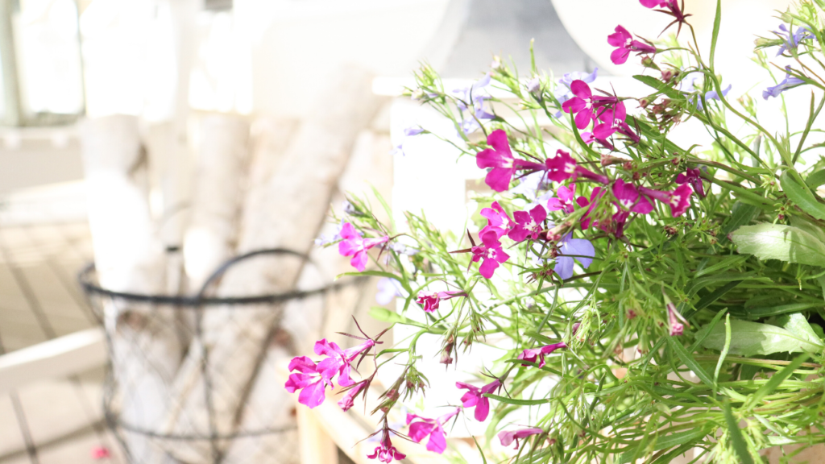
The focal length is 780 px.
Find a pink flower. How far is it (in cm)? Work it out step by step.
Location: (501, 161)
Edge pixels: (489, 134), (509, 188)
Span in pixels = √((509 - 489)² + (188 - 134)²) = 58 px
Physical span ≈ 1.7 cm
Distance = focal length × physical span / span in pixels = 780 × 1.7 / 58 = 22.9 cm
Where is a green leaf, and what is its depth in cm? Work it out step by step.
Location: (756, 339)
Edge pixels: (696, 334), (820, 345)
Span in pixels = √((820 - 696)² + (345 - 334)²) = 124 px
Physical span ≈ 4.2 cm
Distance = focal length × physical span / span in pixels = 780 × 4.2 / 124 = 26.4 cm
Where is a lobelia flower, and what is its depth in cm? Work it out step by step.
Location: (672, 198)
Edge pixels: (639, 190), (690, 201)
Span in pixels = √((690 - 639)² + (201 - 190)²) = 52 px
Physical span ≈ 1.4 cm
Distance = focal length × physical span / span in pixels = 780 × 1.4 / 52 = 21.0 cm
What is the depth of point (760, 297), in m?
0.291
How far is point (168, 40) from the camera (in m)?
1.084
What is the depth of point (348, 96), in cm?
87.8
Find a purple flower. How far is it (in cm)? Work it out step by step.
Location: (430, 430)
Edge pixels: (410, 428), (445, 432)
Span in pixels = √((445 - 410)² + (432 - 428)²) = 35 px
Physical span ≈ 1.2 cm
Distance = focal length × physical span / span in pixels = 780 × 1.2 / 35 = 26.7 cm
